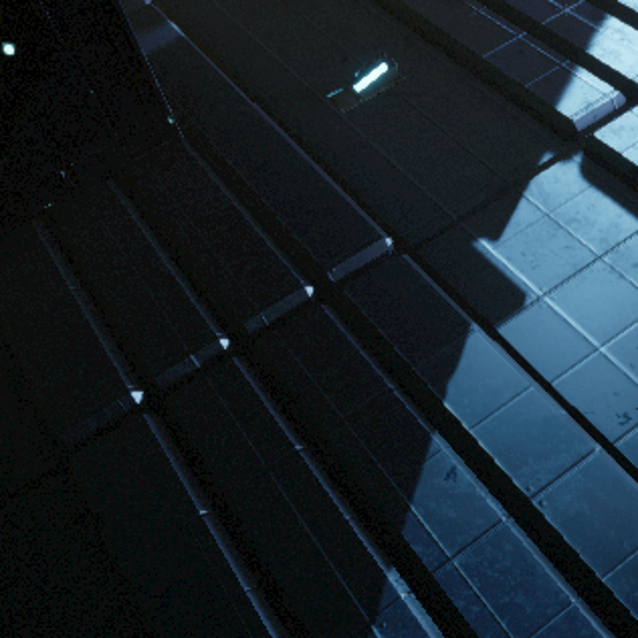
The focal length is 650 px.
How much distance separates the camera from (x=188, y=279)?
701 centimetres

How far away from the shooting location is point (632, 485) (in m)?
4.56

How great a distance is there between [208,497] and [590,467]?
3146 mm

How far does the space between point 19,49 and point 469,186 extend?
14.9 feet

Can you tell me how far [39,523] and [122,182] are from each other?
13.6ft

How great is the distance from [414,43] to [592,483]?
6264 millimetres

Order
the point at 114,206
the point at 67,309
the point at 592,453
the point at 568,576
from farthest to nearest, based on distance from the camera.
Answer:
the point at 114,206 → the point at 67,309 → the point at 592,453 → the point at 568,576

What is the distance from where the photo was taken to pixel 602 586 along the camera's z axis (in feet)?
13.8

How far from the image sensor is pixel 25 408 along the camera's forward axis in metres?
6.44

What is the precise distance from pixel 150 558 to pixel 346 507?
5.17ft

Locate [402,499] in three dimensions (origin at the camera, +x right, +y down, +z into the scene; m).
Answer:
(0.67, 1.43, 4.88)

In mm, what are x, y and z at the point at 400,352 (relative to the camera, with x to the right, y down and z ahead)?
(746, 321, 5691)

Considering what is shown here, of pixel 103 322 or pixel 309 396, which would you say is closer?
pixel 309 396

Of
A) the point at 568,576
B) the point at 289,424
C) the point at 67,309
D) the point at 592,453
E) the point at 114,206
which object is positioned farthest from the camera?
the point at 114,206

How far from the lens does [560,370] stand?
5.49 metres

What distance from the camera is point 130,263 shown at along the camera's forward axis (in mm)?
7007

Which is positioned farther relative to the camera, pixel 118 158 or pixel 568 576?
pixel 118 158

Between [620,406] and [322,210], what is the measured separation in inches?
140

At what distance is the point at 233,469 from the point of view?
535 centimetres

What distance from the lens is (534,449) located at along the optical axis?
16.0 ft

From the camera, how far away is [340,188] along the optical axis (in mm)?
7170

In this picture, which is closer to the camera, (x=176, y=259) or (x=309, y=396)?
(x=309, y=396)

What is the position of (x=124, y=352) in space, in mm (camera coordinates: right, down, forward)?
(-1871, 375, 6606)
